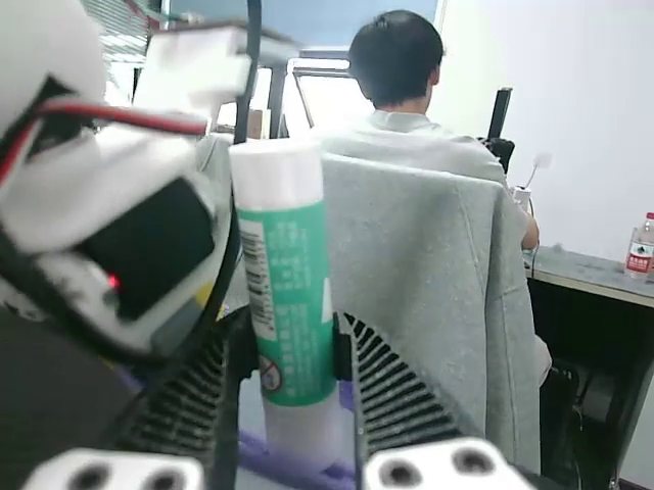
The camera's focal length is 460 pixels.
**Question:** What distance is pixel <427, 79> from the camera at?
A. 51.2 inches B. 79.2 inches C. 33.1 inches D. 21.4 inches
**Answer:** C

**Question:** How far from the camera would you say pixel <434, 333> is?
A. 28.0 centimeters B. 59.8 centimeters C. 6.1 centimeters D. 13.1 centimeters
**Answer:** B

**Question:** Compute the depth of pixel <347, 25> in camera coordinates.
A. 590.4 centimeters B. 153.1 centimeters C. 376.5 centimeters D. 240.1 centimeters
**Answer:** D

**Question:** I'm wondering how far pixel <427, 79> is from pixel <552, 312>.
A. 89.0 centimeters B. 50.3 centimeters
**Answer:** A

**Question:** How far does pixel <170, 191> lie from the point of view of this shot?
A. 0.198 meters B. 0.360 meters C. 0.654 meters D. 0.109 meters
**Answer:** D

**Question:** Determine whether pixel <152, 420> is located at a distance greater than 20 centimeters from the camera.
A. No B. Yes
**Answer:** A

